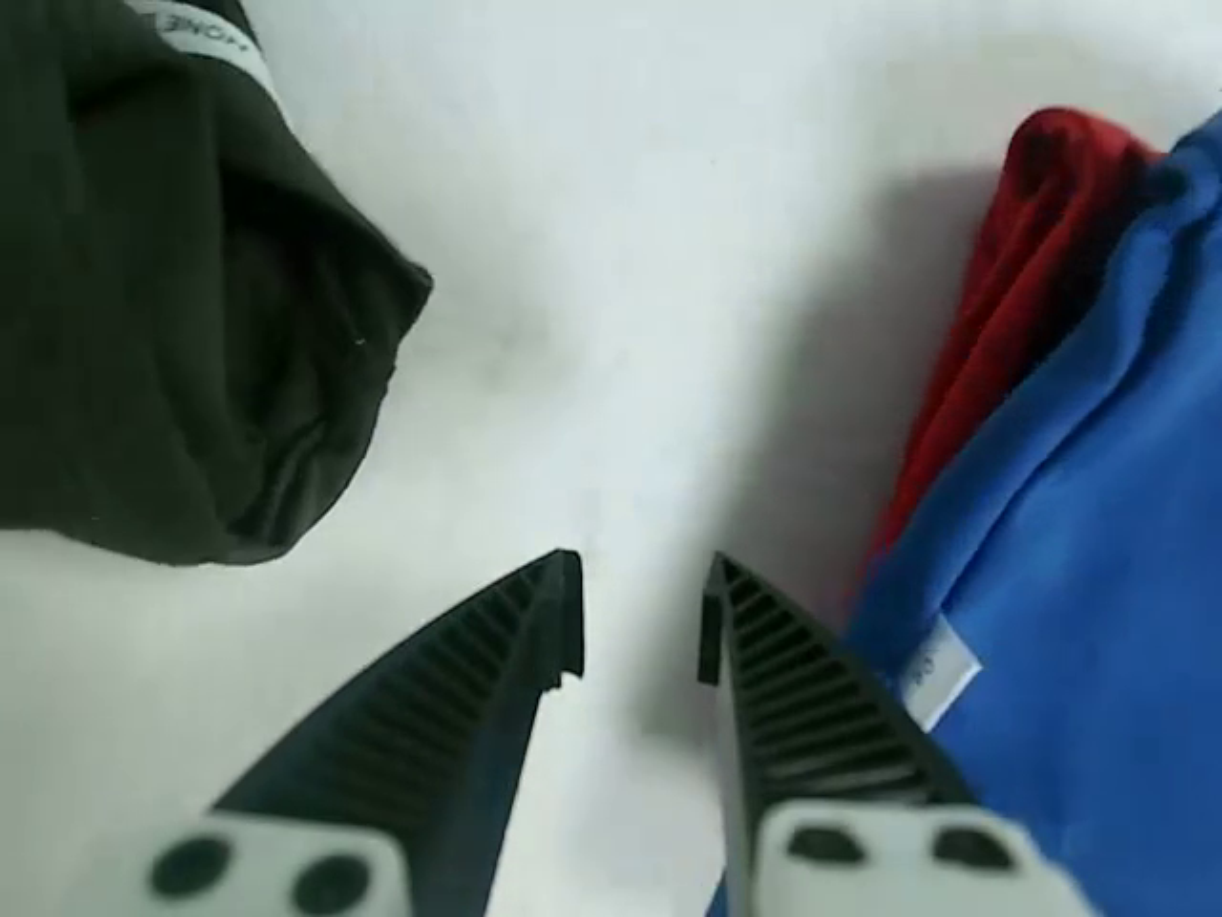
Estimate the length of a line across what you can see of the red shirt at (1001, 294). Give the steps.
True size ≈ 7.2 cm
Endpoints: (895, 479), (1103, 119)
Apparent size = √((1103 − 895)² + (479 − 119)²) = 416 px
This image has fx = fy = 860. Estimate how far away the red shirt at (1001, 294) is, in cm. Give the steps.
Distance = focal length × true size / apparent size = 860 × 7.2 / 416 = 14.9 cm
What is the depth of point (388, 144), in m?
0.161
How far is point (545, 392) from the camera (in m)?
0.169
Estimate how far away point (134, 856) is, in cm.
7.1
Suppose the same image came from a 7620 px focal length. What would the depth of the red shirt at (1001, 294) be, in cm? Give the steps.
Distance = focal length × true size / apparent size = 7620 × 7.2 / 416 = 131.9 cm
